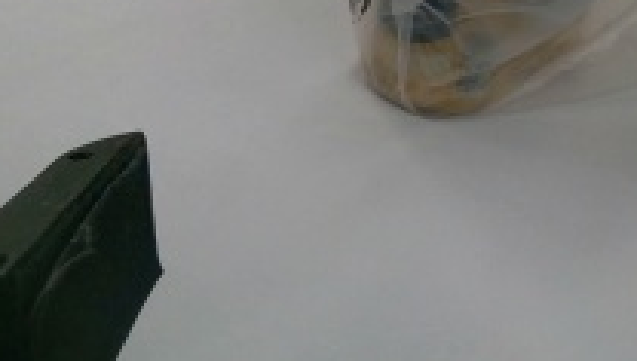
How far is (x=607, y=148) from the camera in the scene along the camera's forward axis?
0.263 metres

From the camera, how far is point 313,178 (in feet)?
0.796

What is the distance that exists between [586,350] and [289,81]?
0.167m

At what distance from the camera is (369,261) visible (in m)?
0.211

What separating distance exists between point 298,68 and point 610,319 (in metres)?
0.171

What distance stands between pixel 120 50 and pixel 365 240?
163 millimetres

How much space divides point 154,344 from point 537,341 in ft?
0.349

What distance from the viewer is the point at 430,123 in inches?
10.70

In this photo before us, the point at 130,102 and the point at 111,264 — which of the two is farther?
the point at 130,102

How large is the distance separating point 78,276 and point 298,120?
200 mm

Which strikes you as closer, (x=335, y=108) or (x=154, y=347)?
(x=154, y=347)

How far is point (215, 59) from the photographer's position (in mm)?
308

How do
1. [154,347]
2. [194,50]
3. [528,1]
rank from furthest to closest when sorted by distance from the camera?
[194,50]
[528,1]
[154,347]

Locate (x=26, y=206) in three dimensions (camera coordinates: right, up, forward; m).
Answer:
(-0.033, -0.003, 0.075)

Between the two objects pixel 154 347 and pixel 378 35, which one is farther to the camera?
pixel 378 35

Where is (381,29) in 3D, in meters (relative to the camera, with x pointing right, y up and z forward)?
(0.025, 0.060, 0.259)

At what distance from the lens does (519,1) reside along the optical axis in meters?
0.243

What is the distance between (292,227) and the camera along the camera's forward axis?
0.223 metres

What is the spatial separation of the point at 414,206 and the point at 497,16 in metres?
0.080

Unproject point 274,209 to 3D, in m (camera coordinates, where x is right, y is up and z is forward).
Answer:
(-0.015, -0.010, 0.229)

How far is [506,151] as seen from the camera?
260mm

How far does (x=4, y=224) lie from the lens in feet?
0.236

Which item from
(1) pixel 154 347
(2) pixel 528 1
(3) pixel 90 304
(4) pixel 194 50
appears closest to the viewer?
(3) pixel 90 304
